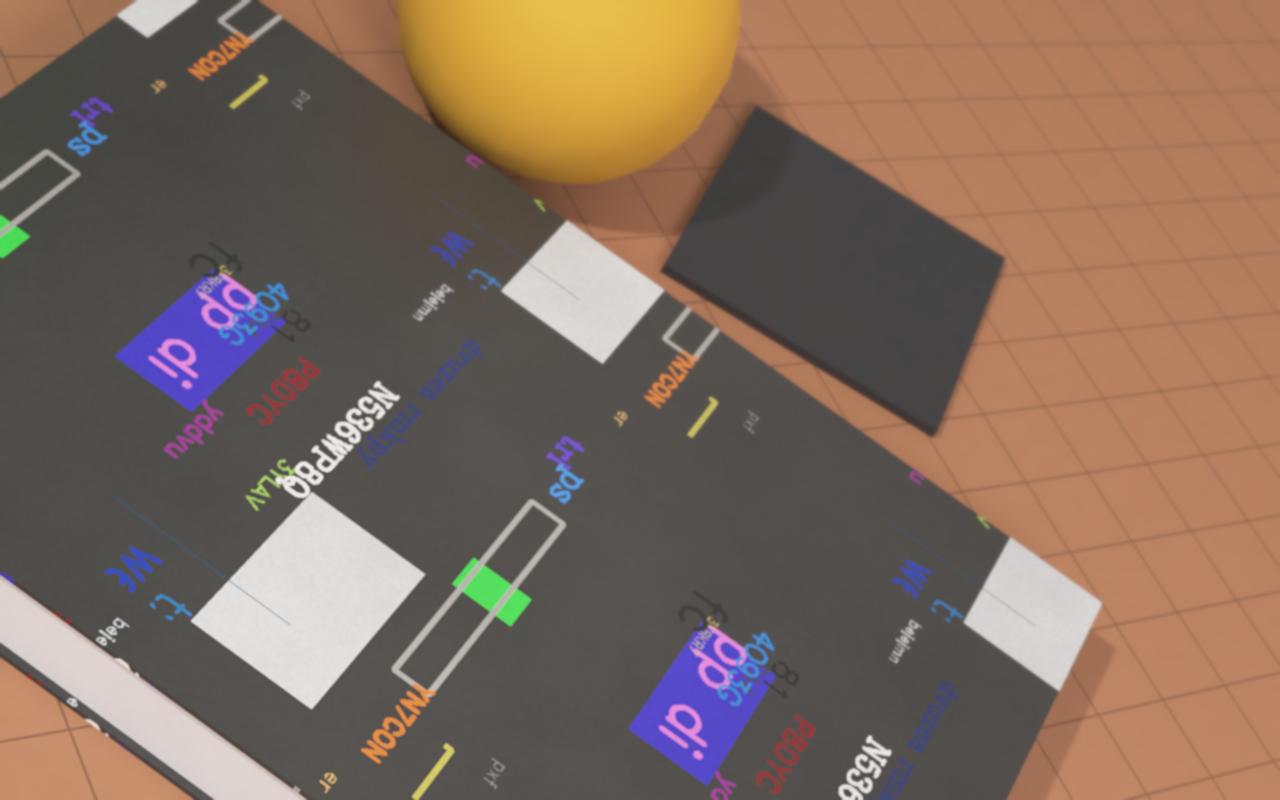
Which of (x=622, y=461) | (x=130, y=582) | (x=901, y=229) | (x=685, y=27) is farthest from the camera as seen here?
(x=901, y=229)

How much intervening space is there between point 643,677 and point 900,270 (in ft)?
0.493

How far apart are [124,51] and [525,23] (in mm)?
71

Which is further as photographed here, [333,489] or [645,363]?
[645,363]

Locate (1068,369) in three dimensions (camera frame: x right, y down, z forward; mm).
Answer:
(89, -6, 529)

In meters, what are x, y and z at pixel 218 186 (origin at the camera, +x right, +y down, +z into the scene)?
(-0.072, -0.036, 0.432)

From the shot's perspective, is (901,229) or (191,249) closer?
(191,249)

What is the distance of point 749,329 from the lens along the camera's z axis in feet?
1.620

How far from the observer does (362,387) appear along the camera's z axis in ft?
1.364

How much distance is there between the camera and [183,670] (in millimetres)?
365

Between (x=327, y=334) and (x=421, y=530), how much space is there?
41 millimetres

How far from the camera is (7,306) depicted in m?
0.395

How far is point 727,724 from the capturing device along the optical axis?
0.402 metres

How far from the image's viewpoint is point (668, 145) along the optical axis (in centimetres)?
47.6

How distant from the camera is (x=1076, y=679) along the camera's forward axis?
46.9 cm

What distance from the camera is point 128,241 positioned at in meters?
0.415

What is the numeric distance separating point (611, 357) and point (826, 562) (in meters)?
0.052
